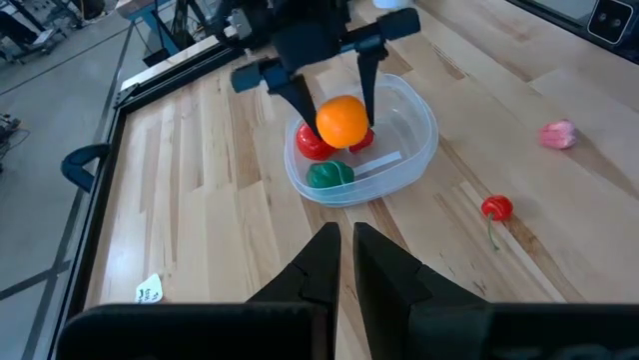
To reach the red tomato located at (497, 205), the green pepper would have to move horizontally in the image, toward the right.
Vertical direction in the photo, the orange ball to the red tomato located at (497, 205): down.
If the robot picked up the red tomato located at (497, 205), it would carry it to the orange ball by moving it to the left in the frame.
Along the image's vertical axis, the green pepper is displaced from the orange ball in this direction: down.
